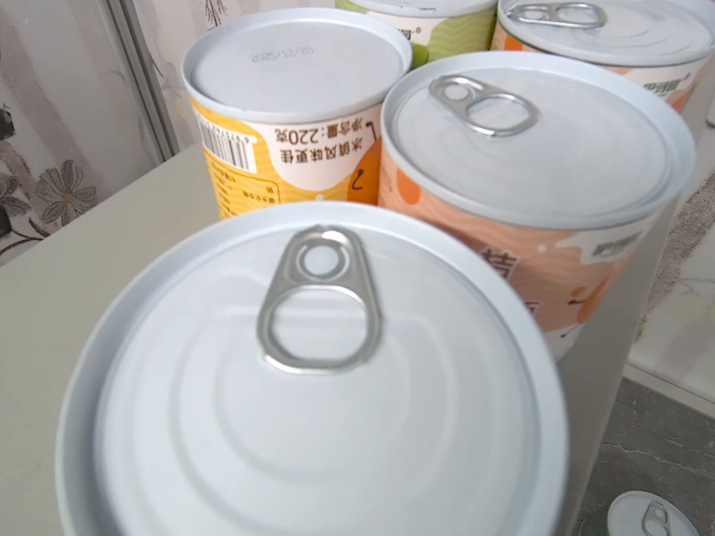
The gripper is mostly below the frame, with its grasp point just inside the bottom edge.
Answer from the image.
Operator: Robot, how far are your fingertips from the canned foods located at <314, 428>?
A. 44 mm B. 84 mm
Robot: A
